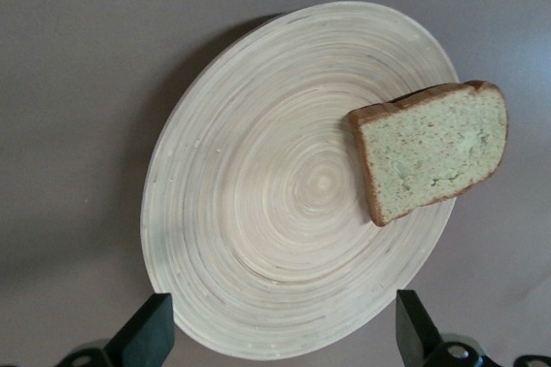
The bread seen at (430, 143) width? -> 5.6 inches.
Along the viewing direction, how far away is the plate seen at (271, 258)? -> 12.7 inches.
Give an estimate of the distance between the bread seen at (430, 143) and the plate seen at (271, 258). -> 6.8 inches.
